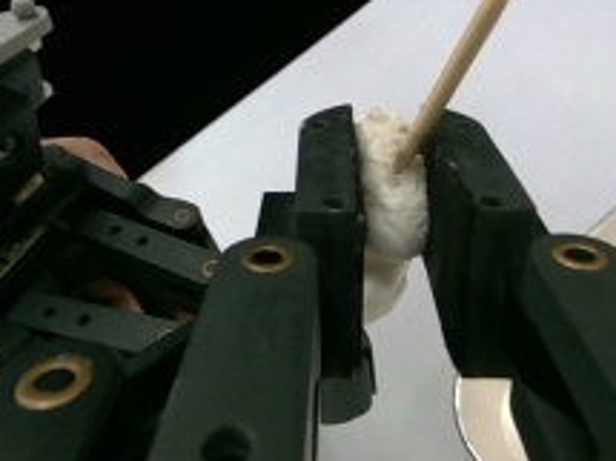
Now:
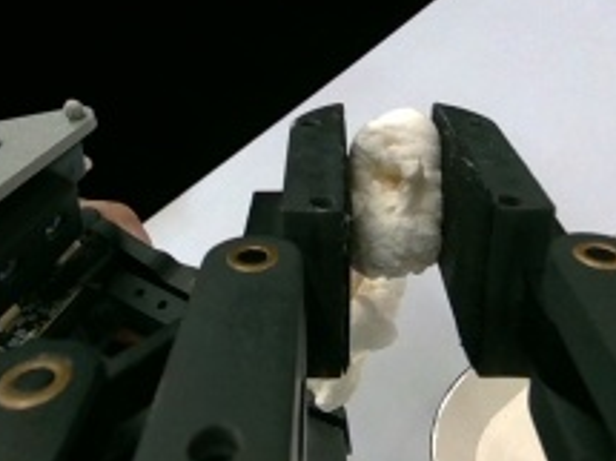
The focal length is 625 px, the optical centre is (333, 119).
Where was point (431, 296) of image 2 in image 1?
hidden
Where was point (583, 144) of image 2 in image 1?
[603, 87]
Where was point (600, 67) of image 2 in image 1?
out of view
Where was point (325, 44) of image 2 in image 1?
[315, 7]
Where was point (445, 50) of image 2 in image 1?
out of view
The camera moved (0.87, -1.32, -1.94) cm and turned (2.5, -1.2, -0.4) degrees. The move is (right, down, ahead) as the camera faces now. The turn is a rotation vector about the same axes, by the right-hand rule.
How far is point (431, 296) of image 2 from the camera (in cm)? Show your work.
Match in image 1: hidden, so can't triangulate
Estimated depth ≈ 28.1 cm
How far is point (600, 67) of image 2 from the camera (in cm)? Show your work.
Match in image 1: out of view, so can't triangulate
Estimated depth ≈ 33.9 cm
